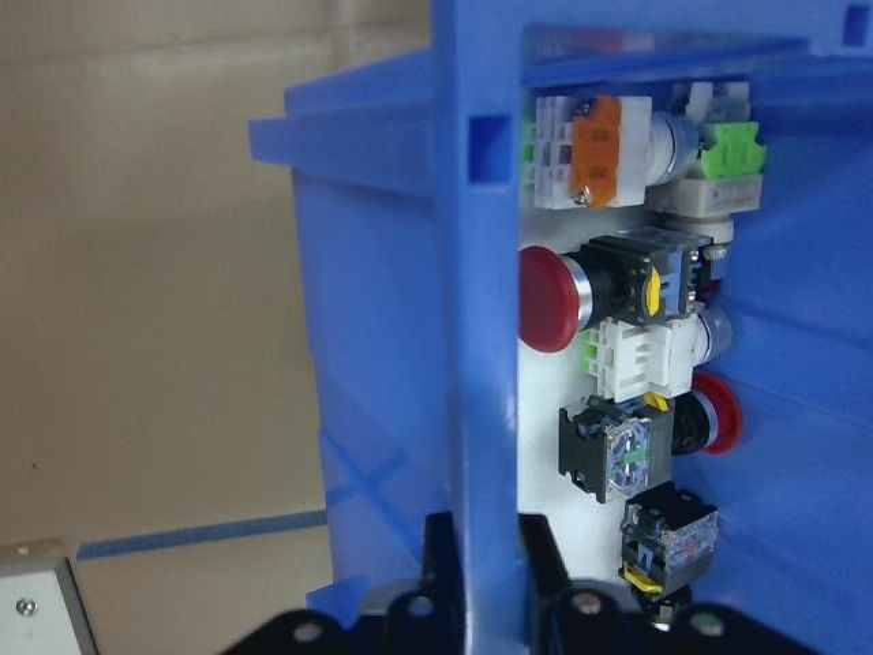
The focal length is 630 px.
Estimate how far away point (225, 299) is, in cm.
31.7
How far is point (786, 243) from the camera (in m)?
0.253
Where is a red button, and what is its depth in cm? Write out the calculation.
Position in the image: (550, 296)
Edges: (549, 250), (549, 351)
Size in pixels = 351 - 250 = 101 px
True size ≈ 3.9 cm
Distance = focal length · true size / size in pixels = 630 · 3.9 / 101 = 24.3 cm
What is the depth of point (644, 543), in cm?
30.1
